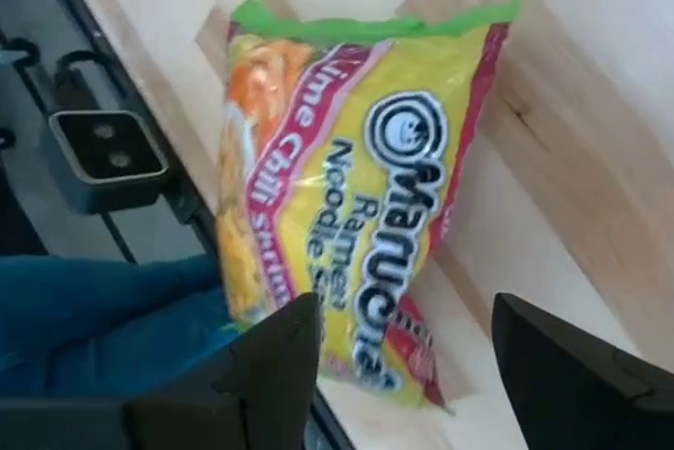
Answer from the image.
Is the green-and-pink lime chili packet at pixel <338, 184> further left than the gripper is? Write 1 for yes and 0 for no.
1
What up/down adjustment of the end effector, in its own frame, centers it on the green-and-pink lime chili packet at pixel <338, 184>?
2.7cm up.
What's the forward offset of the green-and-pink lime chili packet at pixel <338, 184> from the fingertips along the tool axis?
2.7cm.
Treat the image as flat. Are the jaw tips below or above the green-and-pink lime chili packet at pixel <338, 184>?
Below.
